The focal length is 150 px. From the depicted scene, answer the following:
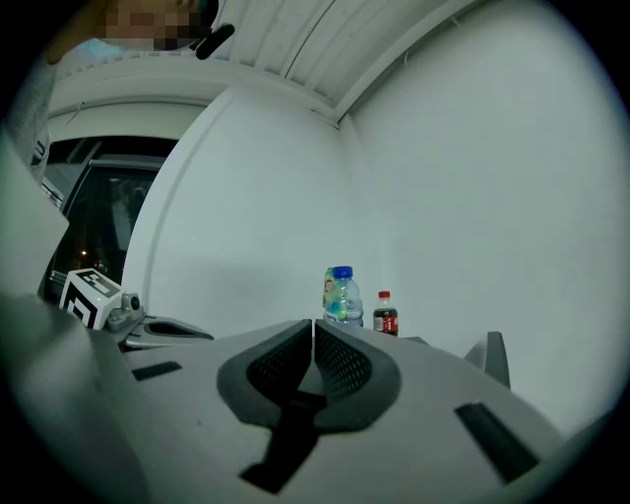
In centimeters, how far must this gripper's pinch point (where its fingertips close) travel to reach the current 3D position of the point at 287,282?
49.9

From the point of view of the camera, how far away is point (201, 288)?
427mm

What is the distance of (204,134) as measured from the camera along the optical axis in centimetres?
53.9

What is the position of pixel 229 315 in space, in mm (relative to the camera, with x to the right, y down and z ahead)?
(-292, 225, 450)

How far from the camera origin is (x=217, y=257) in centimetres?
48.0

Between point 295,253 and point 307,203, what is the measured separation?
0.280 meters

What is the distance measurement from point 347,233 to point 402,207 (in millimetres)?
320

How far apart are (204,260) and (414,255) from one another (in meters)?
0.845

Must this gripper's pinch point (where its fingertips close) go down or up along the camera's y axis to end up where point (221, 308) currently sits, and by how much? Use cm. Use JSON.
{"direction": "down", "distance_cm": 14.7}

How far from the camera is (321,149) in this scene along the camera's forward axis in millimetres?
944

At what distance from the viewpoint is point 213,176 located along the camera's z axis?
21.14 inches

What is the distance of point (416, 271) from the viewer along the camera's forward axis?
0.572m

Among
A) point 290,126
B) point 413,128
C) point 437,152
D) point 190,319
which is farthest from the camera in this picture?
point 290,126

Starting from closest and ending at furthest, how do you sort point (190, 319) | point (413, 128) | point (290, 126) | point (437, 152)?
1. point (190, 319)
2. point (437, 152)
3. point (413, 128)
4. point (290, 126)

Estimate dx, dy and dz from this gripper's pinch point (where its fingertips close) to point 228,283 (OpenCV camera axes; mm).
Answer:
(-296, 66, 372)

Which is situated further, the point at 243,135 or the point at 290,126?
the point at 290,126

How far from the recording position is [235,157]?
0.611 m

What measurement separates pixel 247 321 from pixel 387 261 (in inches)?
26.16

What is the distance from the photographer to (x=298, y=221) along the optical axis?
2.263 ft

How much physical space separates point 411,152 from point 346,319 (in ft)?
2.903

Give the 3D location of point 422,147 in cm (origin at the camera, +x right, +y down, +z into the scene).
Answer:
(55.3, -52.7, 57.1)

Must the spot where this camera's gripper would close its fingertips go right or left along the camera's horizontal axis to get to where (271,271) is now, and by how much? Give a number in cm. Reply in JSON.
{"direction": "left", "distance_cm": 16.3}

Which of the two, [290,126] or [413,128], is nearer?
[413,128]

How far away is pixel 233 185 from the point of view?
1.887 feet

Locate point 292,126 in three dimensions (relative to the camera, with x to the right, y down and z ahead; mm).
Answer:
(-154, -882, 877)

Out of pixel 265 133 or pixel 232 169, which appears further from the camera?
pixel 265 133

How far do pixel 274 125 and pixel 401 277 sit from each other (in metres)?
1.169
